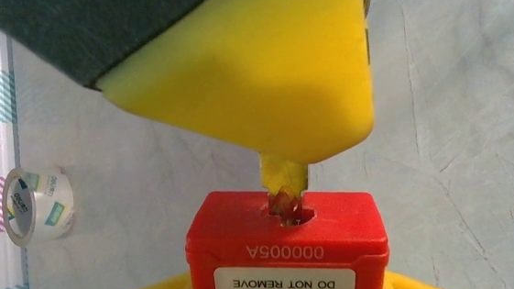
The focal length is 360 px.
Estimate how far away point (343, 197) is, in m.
0.079
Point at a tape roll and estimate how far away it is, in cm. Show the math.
Position in the image: (38, 198)
Edge pixels: (38, 172), (38, 241)
Apparent size = 241 - 172 = 69 px
Physical size ≈ 8.9 cm
Distance from the camera = focal length × physical size / apparent size = 360 × 8.9 / 69 = 46.4 cm
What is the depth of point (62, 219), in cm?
46.6
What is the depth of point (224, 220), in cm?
7.2
